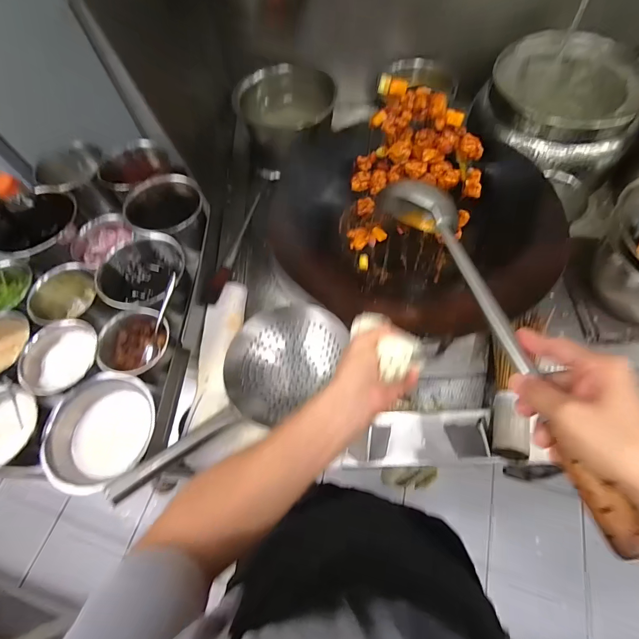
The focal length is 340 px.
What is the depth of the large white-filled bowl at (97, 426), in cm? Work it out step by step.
Edges: (98, 373), (98, 492)
Physical span ≈ 19.5 cm
Span in the image = 492 - 373 = 119 px
Depth = focal length * physical span / span in the image = 340 * 19.5 / 119 = 55.7 cm
